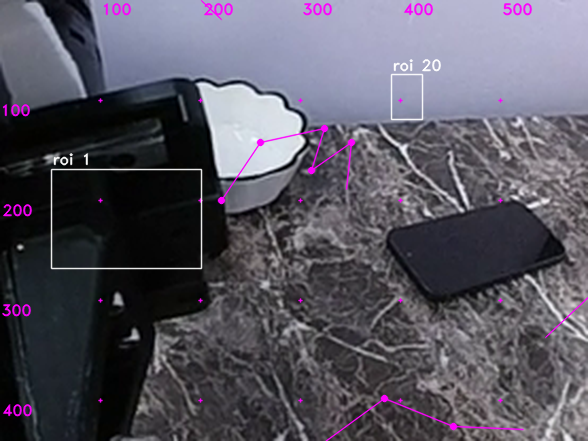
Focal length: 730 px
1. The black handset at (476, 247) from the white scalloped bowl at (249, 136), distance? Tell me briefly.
~204 millimeters
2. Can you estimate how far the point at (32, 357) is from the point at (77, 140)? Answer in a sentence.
The distance is about 47 millimeters.
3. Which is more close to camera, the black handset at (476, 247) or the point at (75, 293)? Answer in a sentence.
The point at (75, 293) sits closer.
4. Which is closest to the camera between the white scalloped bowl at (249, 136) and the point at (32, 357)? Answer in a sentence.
It's the point at (32, 357).
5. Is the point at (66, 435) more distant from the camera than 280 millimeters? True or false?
false
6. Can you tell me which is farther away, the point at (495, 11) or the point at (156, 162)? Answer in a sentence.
The point at (495, 11) sits farther back.
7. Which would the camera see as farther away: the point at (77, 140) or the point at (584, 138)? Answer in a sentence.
That's the point at (584, 138).
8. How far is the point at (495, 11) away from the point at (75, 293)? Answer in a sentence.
That's roughly 666 millimeters.
